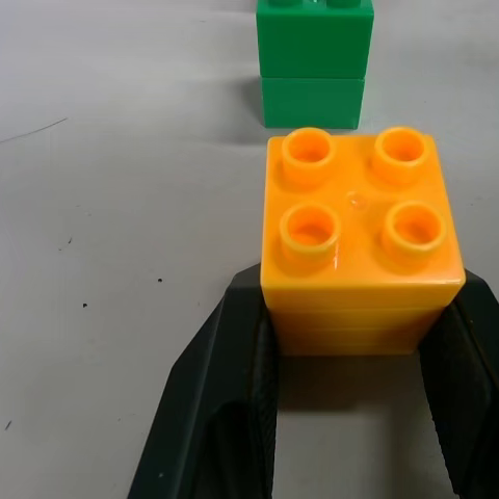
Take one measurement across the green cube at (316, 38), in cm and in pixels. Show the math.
Real size ~ 3.1 cm
Edges: (258, 38), (370, 38)
Apparent size = 370 - 258 = 112 px
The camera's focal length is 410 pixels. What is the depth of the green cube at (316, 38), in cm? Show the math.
Distance from the camera = focal length * real size / apparent size = 410 * 3.1 / 112 = 11.3 cm
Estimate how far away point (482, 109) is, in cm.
14.8
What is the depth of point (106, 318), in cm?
10.2
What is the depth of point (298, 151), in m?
0.077
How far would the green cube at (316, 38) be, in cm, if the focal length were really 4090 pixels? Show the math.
Distance from the camera = focal length * real size / apparent size = 4090 * 3.1 / 112 = 113.2 cm
